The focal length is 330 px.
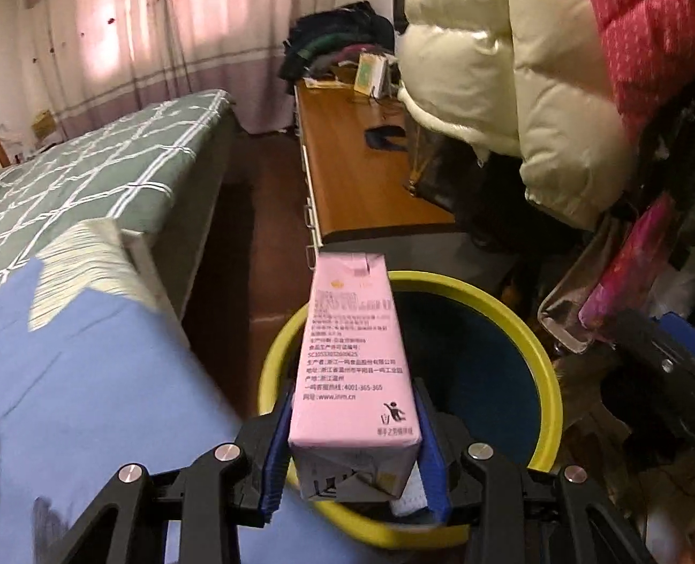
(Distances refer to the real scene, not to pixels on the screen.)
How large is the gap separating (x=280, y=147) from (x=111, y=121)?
65.76 inches

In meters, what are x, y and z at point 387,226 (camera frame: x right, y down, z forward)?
(0.071, -0.100, 0.586)

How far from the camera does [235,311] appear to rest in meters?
1.337

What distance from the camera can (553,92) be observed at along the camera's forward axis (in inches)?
7.48

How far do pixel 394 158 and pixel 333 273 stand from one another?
0.725 meters

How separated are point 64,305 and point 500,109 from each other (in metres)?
0.426

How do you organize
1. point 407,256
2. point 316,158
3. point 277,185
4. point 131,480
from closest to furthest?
point 131,480, point 407,256, point 316,158, point 277,185

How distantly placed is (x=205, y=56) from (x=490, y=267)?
2756 mm

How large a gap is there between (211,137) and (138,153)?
1.254 feet

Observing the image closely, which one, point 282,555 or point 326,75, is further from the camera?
point 326,75

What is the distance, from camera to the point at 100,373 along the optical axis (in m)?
0.172

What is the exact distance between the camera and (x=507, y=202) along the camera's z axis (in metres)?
0.367

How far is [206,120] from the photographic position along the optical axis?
50.06 inches

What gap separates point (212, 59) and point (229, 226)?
1.646m

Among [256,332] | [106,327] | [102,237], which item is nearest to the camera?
[106,327]

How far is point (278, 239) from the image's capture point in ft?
5.499

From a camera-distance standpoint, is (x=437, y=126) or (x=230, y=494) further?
(x=437, y=126)

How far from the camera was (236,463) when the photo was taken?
0.068 meters

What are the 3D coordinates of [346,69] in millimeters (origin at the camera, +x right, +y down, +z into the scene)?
(-7, -1110, 1455)

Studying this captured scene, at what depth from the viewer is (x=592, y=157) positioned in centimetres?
19.0

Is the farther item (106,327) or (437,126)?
(437,126)

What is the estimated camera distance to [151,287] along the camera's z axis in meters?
0.411

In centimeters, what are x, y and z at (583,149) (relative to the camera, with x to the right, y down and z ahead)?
(18.0, -10.8, 19.1)
